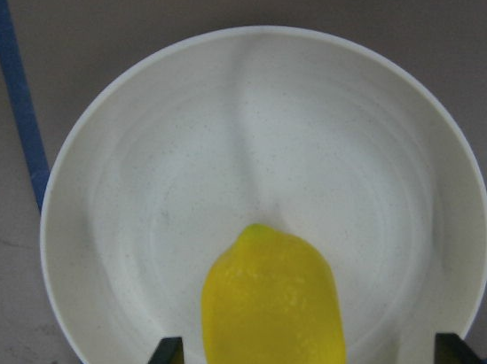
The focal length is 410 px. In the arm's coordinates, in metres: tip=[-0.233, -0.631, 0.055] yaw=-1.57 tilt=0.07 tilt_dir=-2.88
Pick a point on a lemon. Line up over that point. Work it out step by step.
Lemon: pixel (275, 342)
Where the gripper would land: (306, 344)
Gap right in the picture ≈ -0.012 m
Gap up in the picture ≈ 0.004 m
Picture right, in the arm's axes = (cos(yaw), sin(yaw)) = (cos(-1.57), sin(-1.57)) = (0.001, -1.000)
Picture up, in the arm's axes = (-sin(yaw), cos(yaw)) = (1.000, 0.001)
Move = gap right × picture right + gap up × picture up = -0.012 × (0.001, -1.000) + 0.004 × (1.000, 0.001) = (0.004, 0.012) m
Goal = tip + move = (-0.233, -0.631) + (0.004, 0.012) = (-0.229, -0.619) m
Distance to move = √(0.004² + 0.012²) = 0.013 m
Lined up before moving (within 0.02 m)? 0.013 < 0.02, so yes
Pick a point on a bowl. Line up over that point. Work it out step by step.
Bowl: pixel (290, 129)
Where the gripper would land: (306, 344)
Gap right in the picture ≈ -0.002 m
Gap up in the picture ≈ 0.082 m
Picture right, in the arm's axes = (cos(yaw), sin(yaw)) = (cos(-1.57), sin(-1.57)) = (0.001, -1.000)
Picture up, in the arm's axes = (-sin(yaw), cos(yaw)) = (1.000, 0.001)
Move = gap right × picture right + gap up × picture up = -0.002 × (0.001, -1.000) + 0.082 × (1.000, 0.001) = (0.082, 0.002) m
Goal = tip + move = (-0.233, -0.631) + (0.082, 0.002) = (-0.151, -0.629) m
Distance to move = √(0.082² + 0.002²) = 0.082 m
Lined up before moving (within 0.02 m)? 0.082 ≥ 0.02, so no
